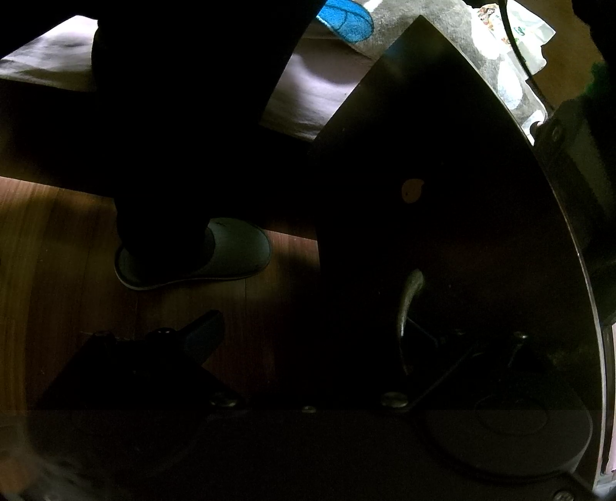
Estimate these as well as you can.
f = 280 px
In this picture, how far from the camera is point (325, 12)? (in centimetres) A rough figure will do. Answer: 22 centimeters.
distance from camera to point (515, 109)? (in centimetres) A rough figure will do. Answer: 33 centimeters.
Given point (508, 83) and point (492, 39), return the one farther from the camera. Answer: Point (508, 83).
